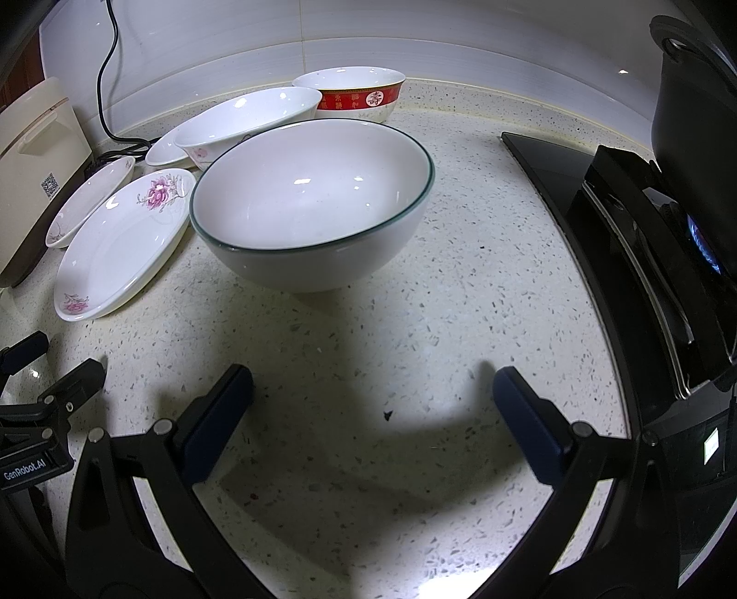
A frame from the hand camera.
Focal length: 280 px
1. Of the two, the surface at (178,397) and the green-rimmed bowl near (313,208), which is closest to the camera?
the surface at (178,397)
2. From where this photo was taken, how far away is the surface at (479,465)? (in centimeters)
approximately 9.3 cm
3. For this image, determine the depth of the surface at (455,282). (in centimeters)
approximately 13.8 cm
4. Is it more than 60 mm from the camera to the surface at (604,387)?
yep
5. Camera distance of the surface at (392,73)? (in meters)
approximately 0.212 m
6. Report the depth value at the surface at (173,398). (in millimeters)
approximately 103 mm
